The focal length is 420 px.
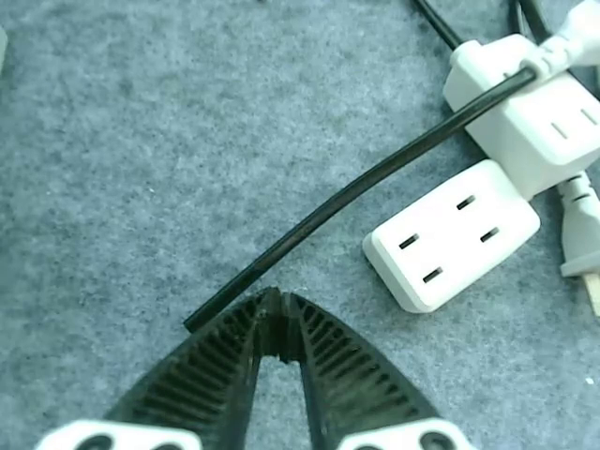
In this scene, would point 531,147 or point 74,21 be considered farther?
point 74,21

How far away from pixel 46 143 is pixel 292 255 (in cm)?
8.7

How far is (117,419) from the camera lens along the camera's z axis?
7.6cm

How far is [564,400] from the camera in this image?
135mm

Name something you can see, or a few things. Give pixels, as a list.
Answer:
- loose cord [356, 192]

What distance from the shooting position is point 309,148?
0.142 meters

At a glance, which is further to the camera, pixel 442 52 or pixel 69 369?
pixel 442 52

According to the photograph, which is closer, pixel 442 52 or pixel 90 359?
pixel 90 359

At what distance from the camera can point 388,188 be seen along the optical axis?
0.142 meters

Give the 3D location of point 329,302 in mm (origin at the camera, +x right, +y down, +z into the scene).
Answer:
(6, 24, 135)

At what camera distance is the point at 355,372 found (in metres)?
0.090

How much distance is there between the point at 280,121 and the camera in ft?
0.467

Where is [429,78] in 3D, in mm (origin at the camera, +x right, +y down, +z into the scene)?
(41, -52, 149)

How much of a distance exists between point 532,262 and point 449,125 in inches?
2.18

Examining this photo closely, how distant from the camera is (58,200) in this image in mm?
133

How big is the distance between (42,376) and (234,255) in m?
0.066

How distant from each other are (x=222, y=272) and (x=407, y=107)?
0.084m

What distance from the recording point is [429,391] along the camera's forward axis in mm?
133
